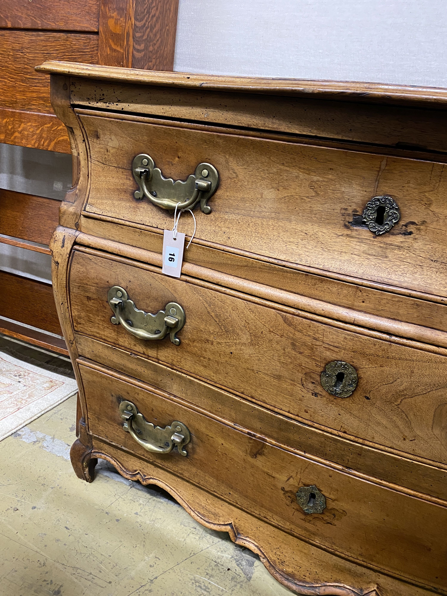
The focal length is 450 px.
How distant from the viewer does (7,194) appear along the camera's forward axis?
5.16 ft

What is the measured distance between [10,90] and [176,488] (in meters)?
1.25

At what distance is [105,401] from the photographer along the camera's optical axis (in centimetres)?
104

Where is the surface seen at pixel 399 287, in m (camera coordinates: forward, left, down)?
(0.65, -0.26, -0.01)

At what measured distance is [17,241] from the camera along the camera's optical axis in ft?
4.99

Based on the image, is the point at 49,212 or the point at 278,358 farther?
the point at 49,212

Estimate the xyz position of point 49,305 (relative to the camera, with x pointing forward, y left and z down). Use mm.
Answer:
(1679, 655, 30)

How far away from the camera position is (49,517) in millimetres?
1063

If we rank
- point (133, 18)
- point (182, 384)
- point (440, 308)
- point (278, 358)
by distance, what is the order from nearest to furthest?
1. point (440, 308)
2. point (278, 358)
3. point (182, 384)
4. point (133, 18)

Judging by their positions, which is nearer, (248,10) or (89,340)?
(89,340)

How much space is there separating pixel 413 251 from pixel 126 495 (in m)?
0.94

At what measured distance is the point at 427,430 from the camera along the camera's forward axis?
68cm

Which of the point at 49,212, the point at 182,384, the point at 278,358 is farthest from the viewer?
the point at 49,212

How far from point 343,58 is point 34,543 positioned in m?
1.40

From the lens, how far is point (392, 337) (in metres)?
0.67

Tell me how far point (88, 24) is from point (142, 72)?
627 millimetres

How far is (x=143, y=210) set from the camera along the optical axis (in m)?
0.83

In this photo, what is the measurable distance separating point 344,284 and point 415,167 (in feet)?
0.62

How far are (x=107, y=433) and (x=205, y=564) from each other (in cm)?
37

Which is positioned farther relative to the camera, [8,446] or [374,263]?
[8,446]

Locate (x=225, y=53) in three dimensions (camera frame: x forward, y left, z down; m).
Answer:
(1.30, -0.01, -0.71)

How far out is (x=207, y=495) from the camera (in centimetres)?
98

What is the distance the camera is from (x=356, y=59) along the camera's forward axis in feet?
3.80
